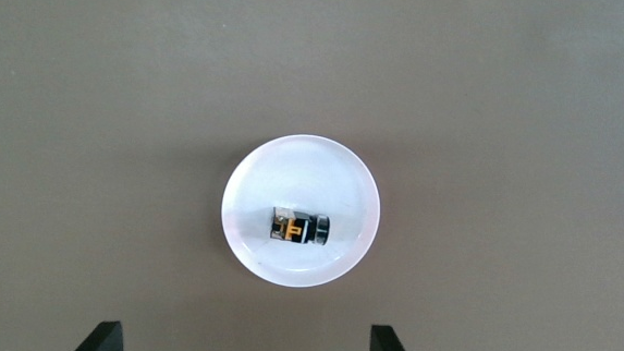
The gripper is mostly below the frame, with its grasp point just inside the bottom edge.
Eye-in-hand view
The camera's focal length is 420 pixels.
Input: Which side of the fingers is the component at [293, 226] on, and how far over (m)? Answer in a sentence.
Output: Seen from the wrist camera, the component at [293, 226] is offset from the fingertips by 0.031 meters to the right.
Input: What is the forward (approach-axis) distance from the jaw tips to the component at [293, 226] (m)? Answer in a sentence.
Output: Ignoring sideways offset, the component at [293, 226] is ahead of the fingertips along the gripper's pointing direction by 0.314 meters.
